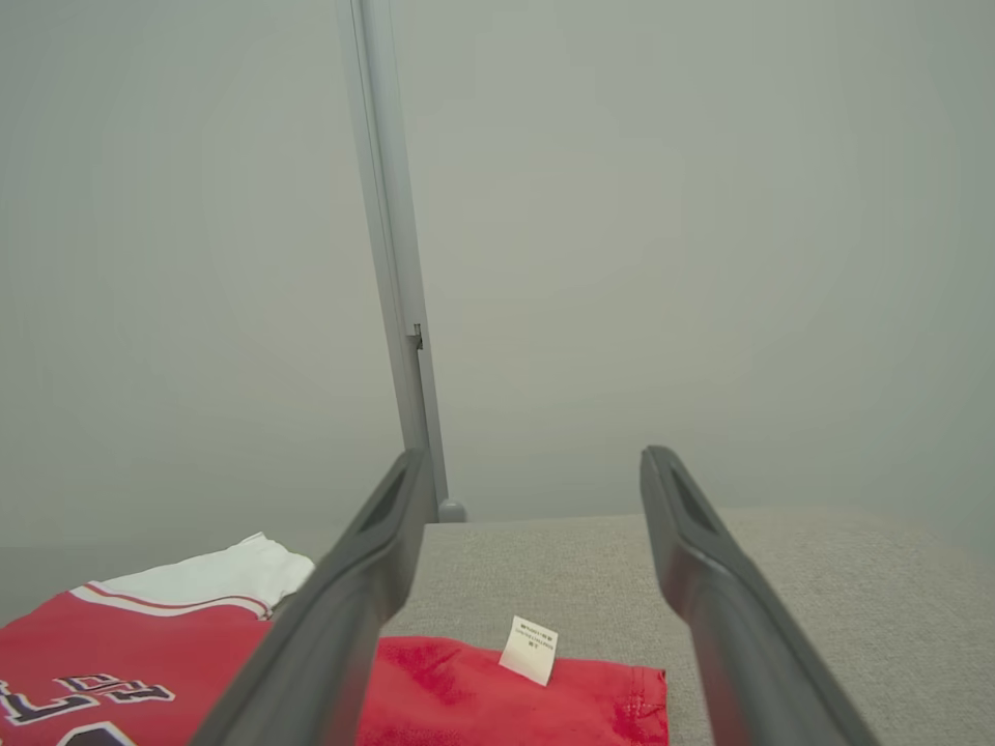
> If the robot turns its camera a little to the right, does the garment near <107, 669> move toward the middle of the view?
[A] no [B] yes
[A] no
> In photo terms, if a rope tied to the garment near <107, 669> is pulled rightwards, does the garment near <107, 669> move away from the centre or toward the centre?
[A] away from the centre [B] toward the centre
[B] toward the centre
